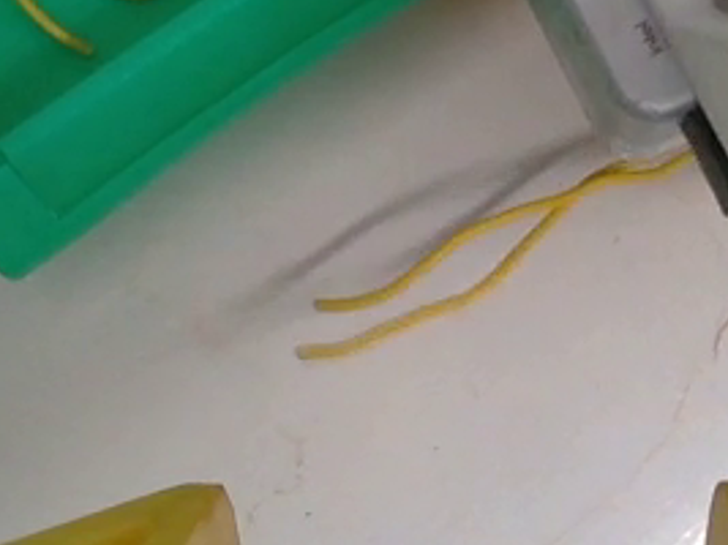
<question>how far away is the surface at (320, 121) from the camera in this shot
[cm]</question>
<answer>about 26.0 cm</answer>
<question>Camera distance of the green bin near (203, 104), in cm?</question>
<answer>about 22.1 cm</answer>
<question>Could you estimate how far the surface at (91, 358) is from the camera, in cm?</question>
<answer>about 24.9 cm</answer>
